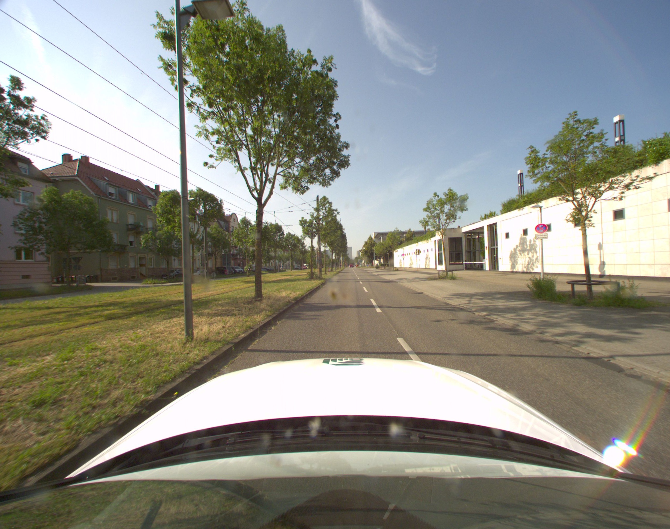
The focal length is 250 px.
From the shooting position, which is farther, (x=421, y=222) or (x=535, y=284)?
(x=421, y=222)

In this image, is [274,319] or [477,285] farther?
[477,285]

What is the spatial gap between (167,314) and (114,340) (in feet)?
8.94

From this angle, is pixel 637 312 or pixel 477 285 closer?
pixel 637 312

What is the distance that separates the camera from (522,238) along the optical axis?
21583 millimetres

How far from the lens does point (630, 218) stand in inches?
521

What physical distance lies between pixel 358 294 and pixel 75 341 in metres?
9.65

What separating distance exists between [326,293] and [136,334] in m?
8.60

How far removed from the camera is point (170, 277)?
1493 inches

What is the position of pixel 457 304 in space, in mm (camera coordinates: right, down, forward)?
(4267, 1468, 9080)

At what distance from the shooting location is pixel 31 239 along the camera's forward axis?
21.8 meters

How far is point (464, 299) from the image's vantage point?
10102 millimetres

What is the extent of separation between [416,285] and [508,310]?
30.4 ft

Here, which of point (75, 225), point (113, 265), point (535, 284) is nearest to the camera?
point (535, 284)

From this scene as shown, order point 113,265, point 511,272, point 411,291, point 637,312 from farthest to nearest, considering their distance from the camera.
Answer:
point 113,265
point 511,272
point 411,291
point 637,312

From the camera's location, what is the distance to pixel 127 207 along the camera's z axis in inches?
1575

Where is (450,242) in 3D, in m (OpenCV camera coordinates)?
(17.90, -3.20, 40.39)

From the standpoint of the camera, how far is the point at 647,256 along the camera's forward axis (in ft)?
41.1

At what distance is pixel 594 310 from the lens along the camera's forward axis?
6.86 meters

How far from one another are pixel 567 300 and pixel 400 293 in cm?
623

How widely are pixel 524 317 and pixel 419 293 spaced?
6115mm

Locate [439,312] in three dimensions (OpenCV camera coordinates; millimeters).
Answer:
(3106, 1509, 7773)

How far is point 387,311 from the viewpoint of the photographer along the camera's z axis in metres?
7.95
